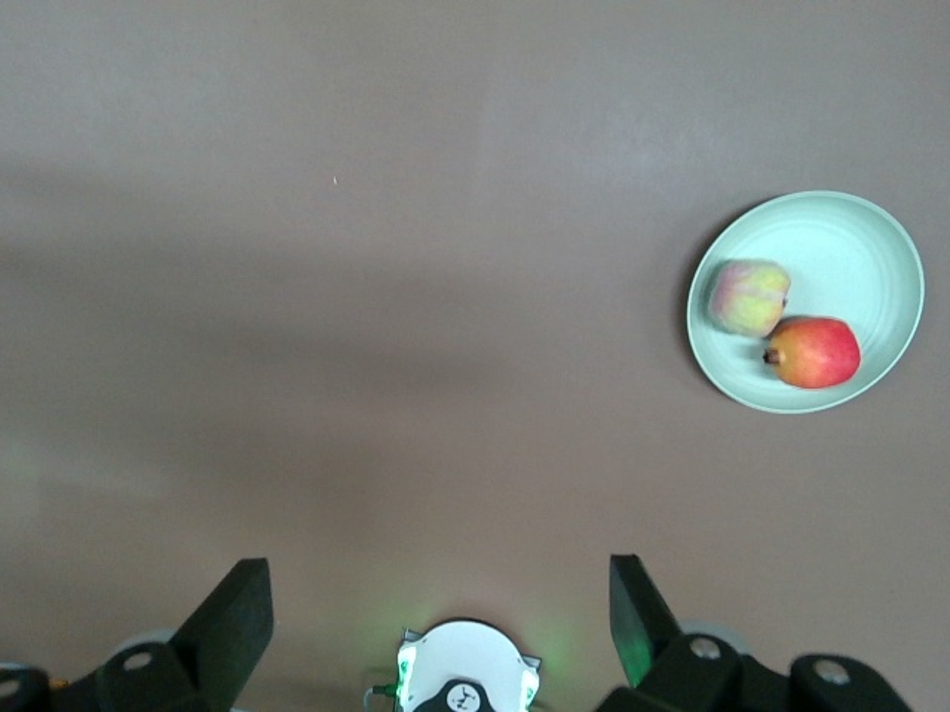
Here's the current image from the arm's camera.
Input: Find the true width of the green plate located at <849, 255>. Report lengths in centimeters.
Output: 23.1 cm
Input: Verify: width of the pale fruit located at <750, 292> > 3.2 cm?
Output: yes
Input: What distance separates the green plate located at <849, 255> from the red fruit located at <812, 352>? Report lengths in centimeters.
Output: 12.9 cm
